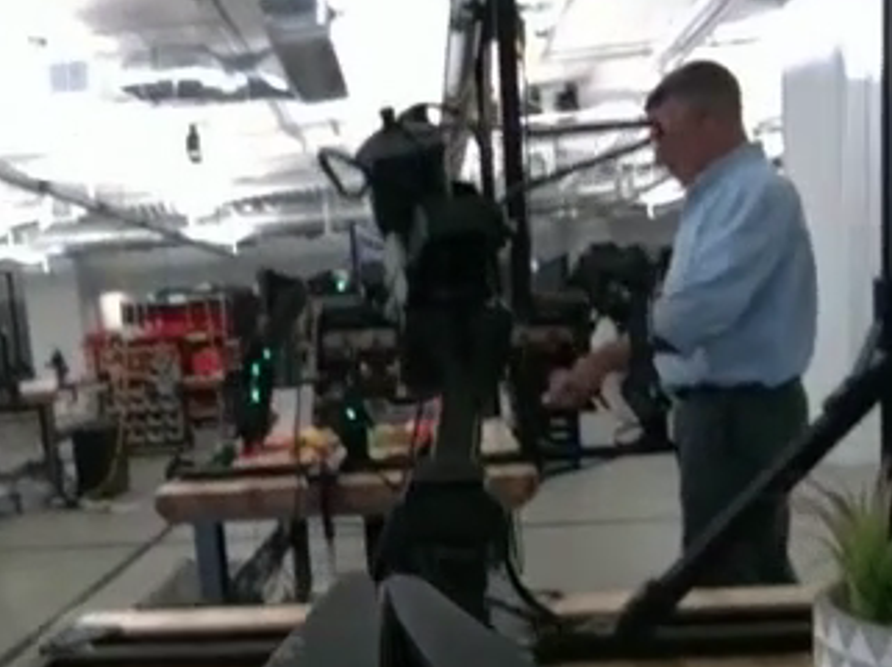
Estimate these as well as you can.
<question>How wide should I open the fingers to get around the light blue shirt located at (734, 315)? Round it.</question>
<answer>roughly 0.3 m</answer>
<question>Estimate the actual length of the light blue shirt located at (734, 315). Round it.</question>
<answer>roughly 0.5 m</answer>
<question>Guess how far the light blue shirt located at (734, 315) is from the lens. Round it.</question>
<answer>roughly 1.8 m</answer>
